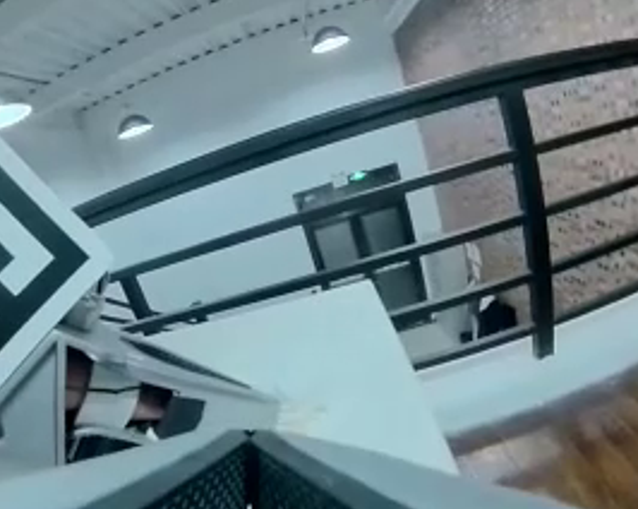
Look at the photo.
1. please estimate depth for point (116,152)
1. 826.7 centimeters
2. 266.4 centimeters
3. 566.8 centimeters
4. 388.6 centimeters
3.
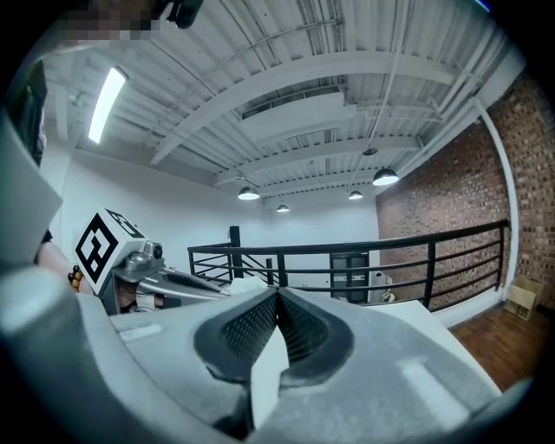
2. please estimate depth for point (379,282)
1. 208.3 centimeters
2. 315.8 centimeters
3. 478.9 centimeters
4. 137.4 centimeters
3.
